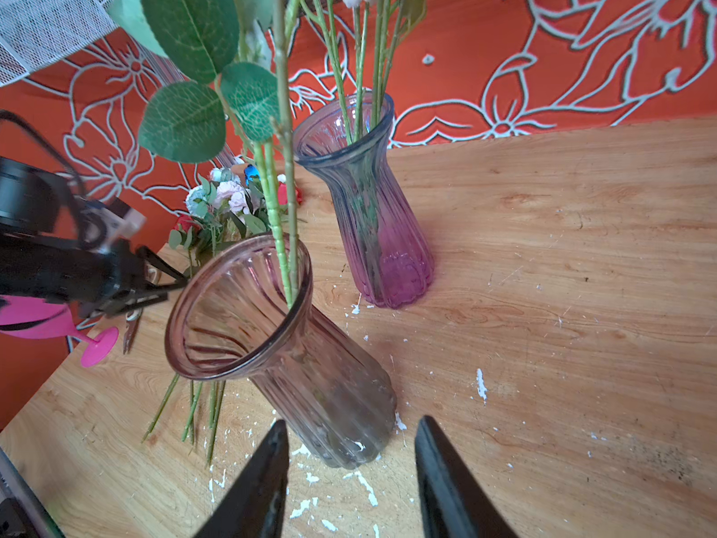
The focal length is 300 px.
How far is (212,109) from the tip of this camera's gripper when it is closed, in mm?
150

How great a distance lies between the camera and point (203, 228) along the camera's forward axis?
25.98 inches

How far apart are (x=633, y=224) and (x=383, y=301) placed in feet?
1.01

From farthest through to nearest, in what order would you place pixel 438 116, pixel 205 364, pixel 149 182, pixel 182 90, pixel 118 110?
1. pixel 149 182
2. pixel 118 110
3. pixel 438 116
4. pixel 205 364
5. pixel 182 90

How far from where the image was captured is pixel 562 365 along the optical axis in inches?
11.63

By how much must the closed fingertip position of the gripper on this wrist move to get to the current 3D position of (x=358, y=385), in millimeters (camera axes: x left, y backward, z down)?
(0, -156, 41)

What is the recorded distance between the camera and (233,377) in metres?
0.16

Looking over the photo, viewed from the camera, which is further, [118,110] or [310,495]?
[118,110]

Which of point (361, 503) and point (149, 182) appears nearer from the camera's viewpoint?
point (361, 503)

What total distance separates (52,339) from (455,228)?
2.589ft

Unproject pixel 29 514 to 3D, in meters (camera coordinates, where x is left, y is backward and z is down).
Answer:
(0.429, -0.395, 0.300)

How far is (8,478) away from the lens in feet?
1.47

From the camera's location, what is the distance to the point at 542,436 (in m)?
0.27

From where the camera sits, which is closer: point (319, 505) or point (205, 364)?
point (205, 364)

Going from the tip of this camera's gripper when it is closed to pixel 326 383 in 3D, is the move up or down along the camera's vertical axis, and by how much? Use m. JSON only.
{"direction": "down", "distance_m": 0.029}

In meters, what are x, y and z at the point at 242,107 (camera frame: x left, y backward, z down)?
(0.059, -0.149, -0.076)

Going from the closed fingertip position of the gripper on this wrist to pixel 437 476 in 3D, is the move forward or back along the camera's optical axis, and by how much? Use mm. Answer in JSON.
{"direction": "back", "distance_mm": 19}

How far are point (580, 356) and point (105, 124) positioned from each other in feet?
3.02

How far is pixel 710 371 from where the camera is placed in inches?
10.11

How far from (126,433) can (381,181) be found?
1.560 ft

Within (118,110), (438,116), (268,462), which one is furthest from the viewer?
(118,110)

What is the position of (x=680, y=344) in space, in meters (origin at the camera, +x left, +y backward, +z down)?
(-0.289, -0.274, 0.063)

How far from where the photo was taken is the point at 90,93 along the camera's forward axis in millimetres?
616

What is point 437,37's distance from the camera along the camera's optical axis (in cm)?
50.2

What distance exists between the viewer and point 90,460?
415 millimetres

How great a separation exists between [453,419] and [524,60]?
504 millimetres

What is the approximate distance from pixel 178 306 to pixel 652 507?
358 millimetres
